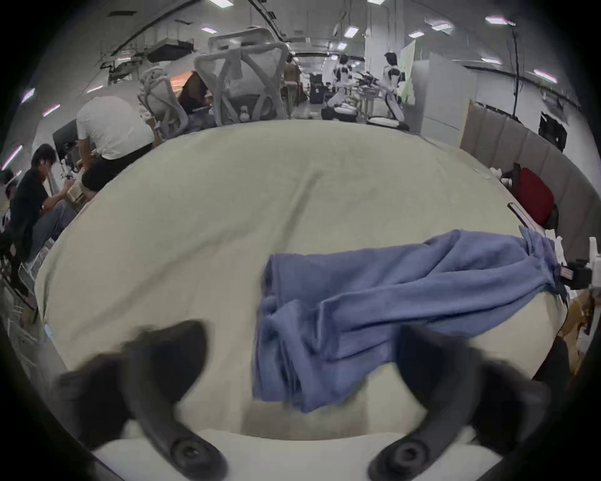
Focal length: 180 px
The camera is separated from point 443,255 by 15.2 centimetres.
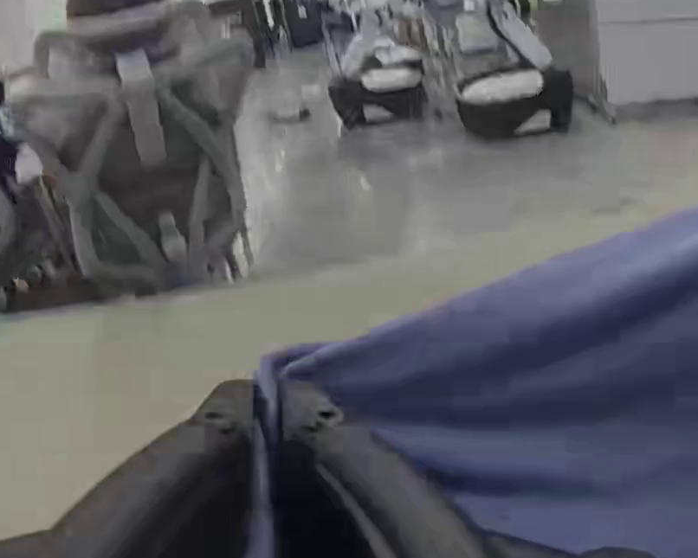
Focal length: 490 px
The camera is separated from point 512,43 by 261.5 centimetres.
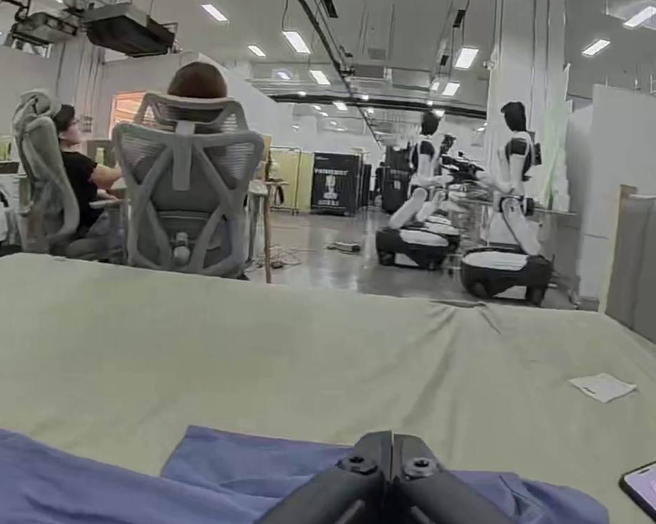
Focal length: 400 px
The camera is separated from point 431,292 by 299.6 centimetres.
